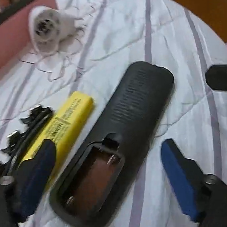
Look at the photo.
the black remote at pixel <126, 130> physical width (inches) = 1.7
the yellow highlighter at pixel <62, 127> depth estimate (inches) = 5.5
